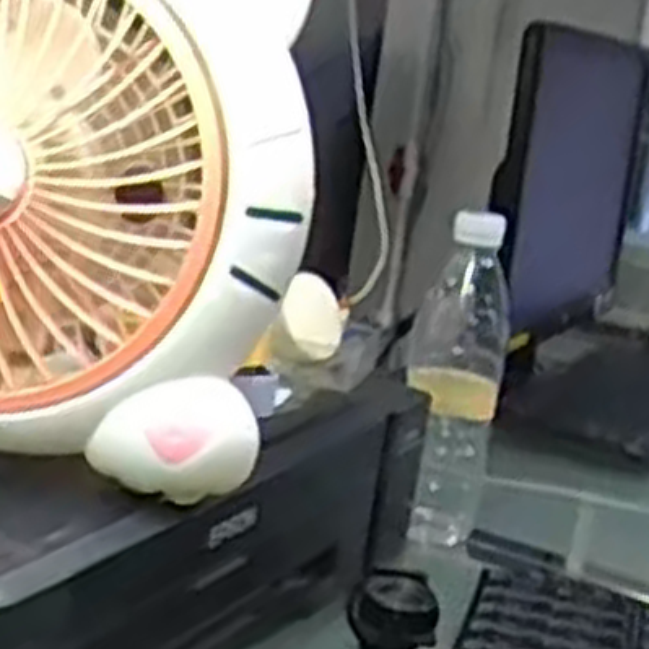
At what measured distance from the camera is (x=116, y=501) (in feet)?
1.864

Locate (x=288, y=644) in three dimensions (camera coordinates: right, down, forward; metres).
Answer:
(-0.019, 0.177, 0.711)

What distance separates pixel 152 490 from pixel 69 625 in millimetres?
82

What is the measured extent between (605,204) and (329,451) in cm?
83.3

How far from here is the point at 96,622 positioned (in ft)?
1.659

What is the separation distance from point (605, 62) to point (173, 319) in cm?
108.6

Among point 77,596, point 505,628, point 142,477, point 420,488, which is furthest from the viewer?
point 420,488

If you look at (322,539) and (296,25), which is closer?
(296,25)

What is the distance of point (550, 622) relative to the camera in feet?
2.282

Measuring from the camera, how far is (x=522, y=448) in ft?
4.008

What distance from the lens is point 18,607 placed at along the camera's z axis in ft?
1.499

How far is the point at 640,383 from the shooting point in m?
1.328

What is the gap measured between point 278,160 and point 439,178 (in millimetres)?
1484

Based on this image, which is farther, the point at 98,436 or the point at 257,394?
the point at 257,394

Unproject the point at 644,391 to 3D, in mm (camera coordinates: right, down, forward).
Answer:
(316, 68, 1327)

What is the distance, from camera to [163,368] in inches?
20.72

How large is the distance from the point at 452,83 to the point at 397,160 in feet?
0.491

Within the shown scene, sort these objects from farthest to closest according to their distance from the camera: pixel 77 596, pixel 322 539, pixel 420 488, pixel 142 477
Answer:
pixel 420 488
pixel 322 539
pixel 142 477
pixel 77 596

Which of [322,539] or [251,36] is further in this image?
[322,539]

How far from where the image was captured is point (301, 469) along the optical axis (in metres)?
0.749

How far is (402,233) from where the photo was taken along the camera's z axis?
2.073 m

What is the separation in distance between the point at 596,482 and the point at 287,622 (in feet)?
1.794

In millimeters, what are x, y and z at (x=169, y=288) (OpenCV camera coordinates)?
(-63, -15, 523)
